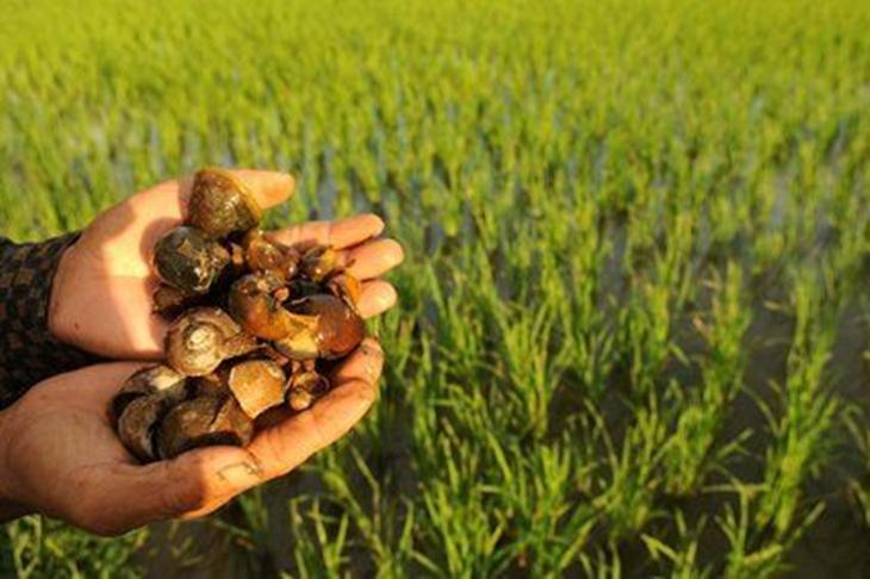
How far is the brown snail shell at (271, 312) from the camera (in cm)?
35.1
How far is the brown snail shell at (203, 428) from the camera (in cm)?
31.2
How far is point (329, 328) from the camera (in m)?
0.357
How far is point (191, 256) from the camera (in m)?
0.378
